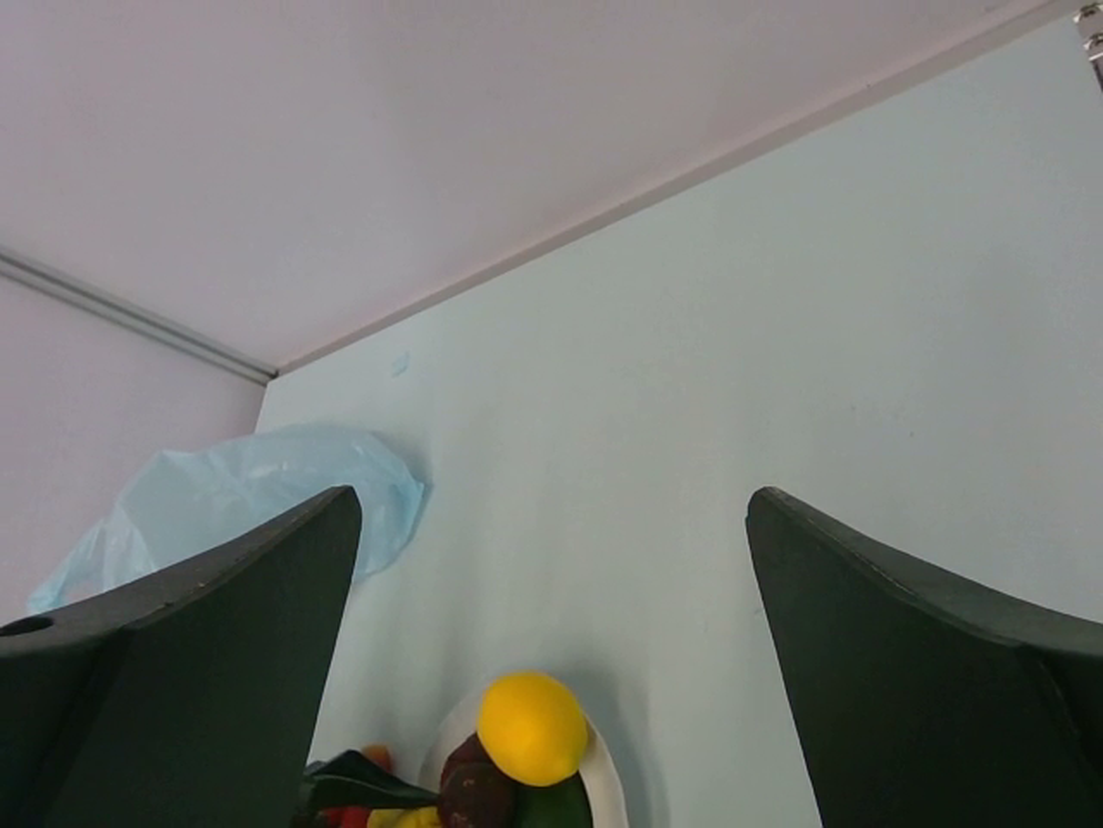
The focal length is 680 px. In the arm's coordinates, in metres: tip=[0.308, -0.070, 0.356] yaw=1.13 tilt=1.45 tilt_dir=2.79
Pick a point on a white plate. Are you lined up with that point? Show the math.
White plate: at (598, 771)
Where the gripper would land if it went straight down: (927, 684)
Offset right in the image ≈ -0.209 m
Offset up in the image ≈ -0.038 m
Image right, in the arm's axes = (cos(yaw), sin(yaw)) = (cos(1.13), sin(1.13)) = (0.427, 0.904)
Image up, in the arm's axes = (-sin(yaw), cos(yaw)) = (-0.904, 0.427)
Move = offset right × image right + offset up × image up = -0.209 × (0.427, 0.904) + (-0.038) × (-0.904, 0.427) = (-0.055, -0.205) m
New position = tip + move = (0.308, -0.070) + (-0.055, -0.205) = (0.253, -0.275) m
Length of the move = √((-0.055)² + (-0.205)²) = 0.212 m
Lined up (within 0.02 m)? 0.212 ≥ 0.02, so no
